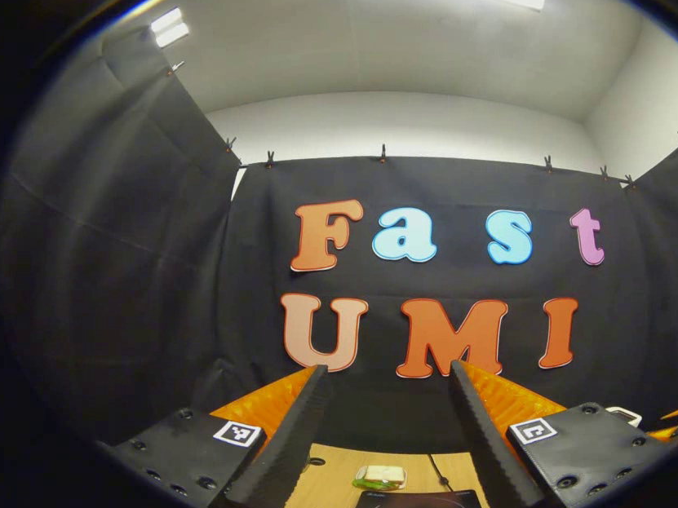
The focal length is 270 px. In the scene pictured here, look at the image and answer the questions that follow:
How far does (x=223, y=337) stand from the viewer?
0.86m

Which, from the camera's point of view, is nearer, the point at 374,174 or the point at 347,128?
the point at 374,174

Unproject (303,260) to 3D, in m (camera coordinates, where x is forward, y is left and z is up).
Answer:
(0.907, 0.127, -0.026)

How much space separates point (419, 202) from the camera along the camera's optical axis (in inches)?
34.06

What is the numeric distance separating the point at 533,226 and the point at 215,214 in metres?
1.19

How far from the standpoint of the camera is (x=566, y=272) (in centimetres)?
64.6

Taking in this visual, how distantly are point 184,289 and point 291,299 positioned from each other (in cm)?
37.5

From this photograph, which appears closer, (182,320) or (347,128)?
(182,320)

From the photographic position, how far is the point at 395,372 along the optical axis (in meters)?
0.74

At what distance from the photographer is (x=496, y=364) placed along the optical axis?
64.5 centimetres

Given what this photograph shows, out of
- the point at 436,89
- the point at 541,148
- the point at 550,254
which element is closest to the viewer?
the point at 550,254

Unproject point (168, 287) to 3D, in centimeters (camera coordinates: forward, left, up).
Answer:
(67.2, 53.1, -11.8)

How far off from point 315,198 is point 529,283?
2.762 feet

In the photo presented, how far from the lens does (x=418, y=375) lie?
28.00 inches

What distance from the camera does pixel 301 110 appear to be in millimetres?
1864

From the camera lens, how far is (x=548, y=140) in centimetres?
138.9

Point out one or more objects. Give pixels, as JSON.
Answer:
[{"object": "sandwich", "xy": [380, 477]}]

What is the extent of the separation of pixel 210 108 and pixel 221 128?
0.48m
